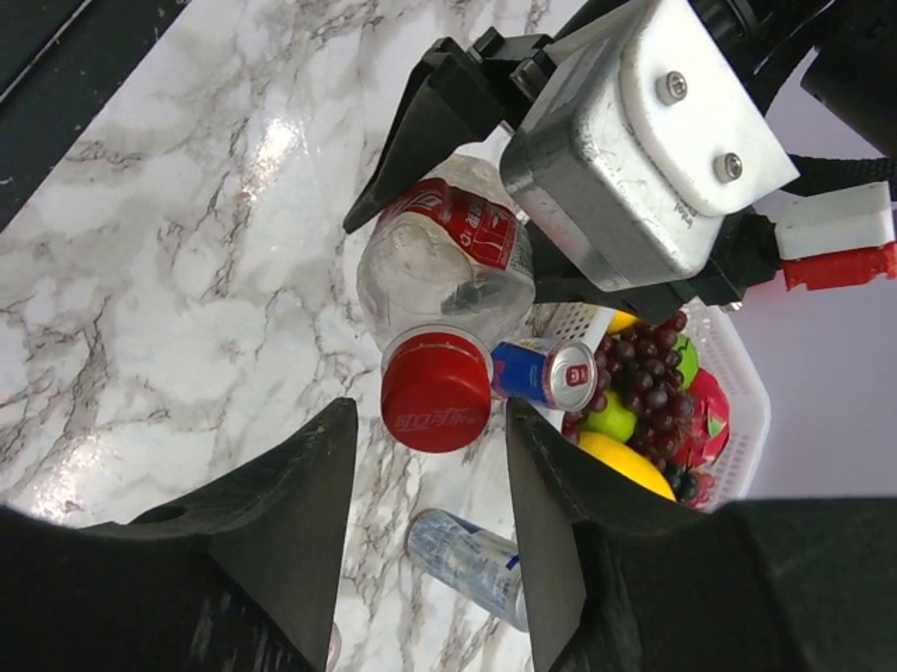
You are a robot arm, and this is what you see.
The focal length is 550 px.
> To drag the yellow fruit at [618, 455] toward the middle of the image, which side of it do you hold, left or right?
a. right
b. left
b
> Scanning this photo from bottom to top, which of the silver-blue soda can at [478, 563] or the blue energy-drink can at [547, 371] do you reach last?
a. the blue energy-drink can
b. the silver-blue soda can
a
> Consider two statements: the yellow fruit at [618, 455] is to the right of the silver-blue soda can at [478, 563], and the yellow fruit at [618, 455] is to the left of the silver-blue soda can at [478, 563]. Which statement holds, the second claim or the first claim?
a. the second claim
b. the first claim
b
> Does `assert z(the red cap at [435, 392]) <= z(the blue energy-drink can at [547, 371])` pass, with z the distance along the camera's optical axis?
a. no
b. yes
b
